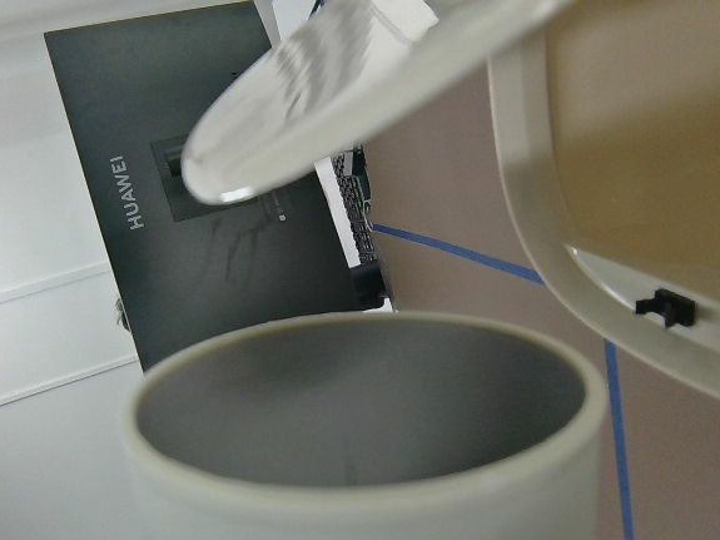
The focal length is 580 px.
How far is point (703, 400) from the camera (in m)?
0.32
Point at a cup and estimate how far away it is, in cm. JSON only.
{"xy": [370, 425], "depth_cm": 14.0}
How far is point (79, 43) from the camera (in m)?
0.84
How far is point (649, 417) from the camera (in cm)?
37.1
